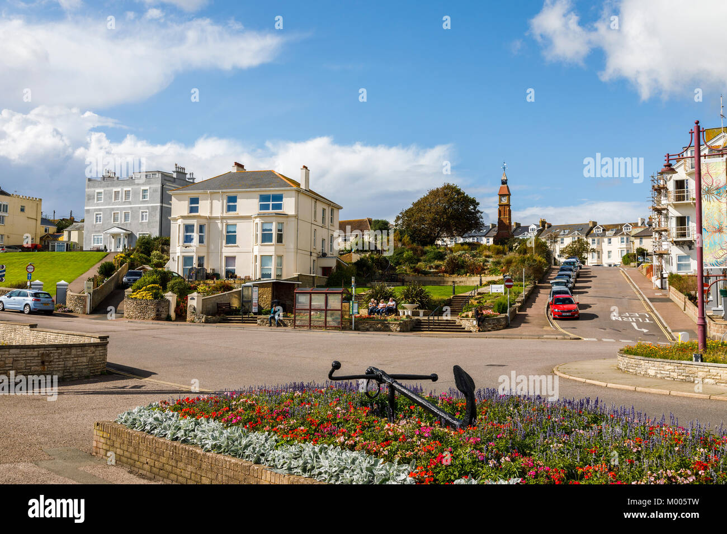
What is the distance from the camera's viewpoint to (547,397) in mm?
9727

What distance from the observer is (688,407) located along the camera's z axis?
9.84 m

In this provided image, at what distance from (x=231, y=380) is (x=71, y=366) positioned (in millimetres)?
4093

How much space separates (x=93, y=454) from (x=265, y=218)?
36.7 metres

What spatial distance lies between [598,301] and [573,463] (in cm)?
3771

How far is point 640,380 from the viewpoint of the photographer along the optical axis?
1277 centimetres

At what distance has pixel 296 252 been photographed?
4269 centimetres

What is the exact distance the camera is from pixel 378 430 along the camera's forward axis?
19.1ft

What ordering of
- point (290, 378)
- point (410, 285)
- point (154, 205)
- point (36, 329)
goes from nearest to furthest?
point (290, 378), point (36, 329), point (410, 285), point (154, 205)

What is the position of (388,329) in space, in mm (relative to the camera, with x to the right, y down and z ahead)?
(1483, 3667, 28984)

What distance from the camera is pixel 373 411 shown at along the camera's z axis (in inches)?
268

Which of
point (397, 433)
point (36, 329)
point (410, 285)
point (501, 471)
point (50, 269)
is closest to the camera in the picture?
point (501, 471)

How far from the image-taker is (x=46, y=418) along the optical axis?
28.6 feet

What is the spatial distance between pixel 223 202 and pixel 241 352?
95.6 feet

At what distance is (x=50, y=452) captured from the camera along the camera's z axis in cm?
678

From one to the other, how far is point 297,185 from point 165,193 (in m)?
23.2

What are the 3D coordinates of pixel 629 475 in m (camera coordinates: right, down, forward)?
(2.40, 1.88, 4.48)

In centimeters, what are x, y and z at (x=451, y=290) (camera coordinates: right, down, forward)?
(781, 206, 4409)

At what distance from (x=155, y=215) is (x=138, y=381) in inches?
2072

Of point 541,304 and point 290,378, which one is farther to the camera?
point 541,304

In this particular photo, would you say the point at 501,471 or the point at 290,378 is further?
the point at 290,378

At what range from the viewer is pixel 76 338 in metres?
15.4

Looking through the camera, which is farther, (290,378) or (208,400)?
(290,378)
